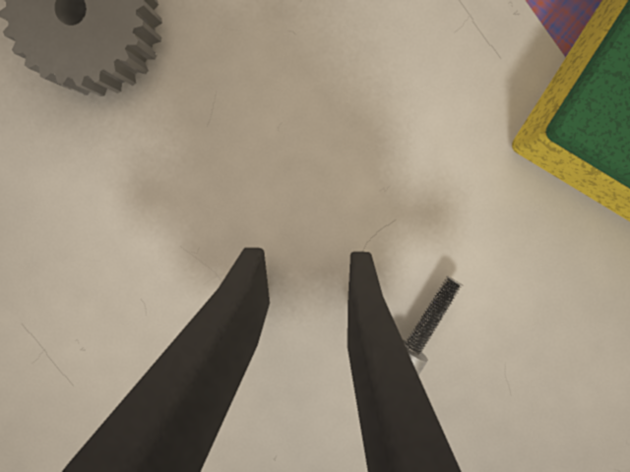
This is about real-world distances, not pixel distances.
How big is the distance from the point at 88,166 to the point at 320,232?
79mm

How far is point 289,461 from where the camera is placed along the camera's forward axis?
11.9 cm

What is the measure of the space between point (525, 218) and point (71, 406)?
16.5cm

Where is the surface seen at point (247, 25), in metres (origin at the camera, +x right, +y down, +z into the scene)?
(-0.021, -0.066, 0.109)

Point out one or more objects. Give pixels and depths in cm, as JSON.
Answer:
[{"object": "gear", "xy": [86, 45], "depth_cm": 10.5}, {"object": "bolt", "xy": [430, 322], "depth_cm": 10.2}]

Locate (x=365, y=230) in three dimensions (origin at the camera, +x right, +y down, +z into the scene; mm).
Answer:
(17, -2, 110)

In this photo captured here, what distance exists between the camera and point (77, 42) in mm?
106

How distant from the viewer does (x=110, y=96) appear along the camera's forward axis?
0.116 m

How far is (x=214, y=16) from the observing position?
110mm

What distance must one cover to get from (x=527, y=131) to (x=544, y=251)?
3.8 cm

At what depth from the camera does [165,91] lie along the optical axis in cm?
11.4

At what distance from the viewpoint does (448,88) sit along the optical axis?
0.340 ft

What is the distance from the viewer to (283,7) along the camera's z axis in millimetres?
108

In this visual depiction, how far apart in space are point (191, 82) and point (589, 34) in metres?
0.117

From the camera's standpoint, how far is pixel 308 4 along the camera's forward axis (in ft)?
0.350
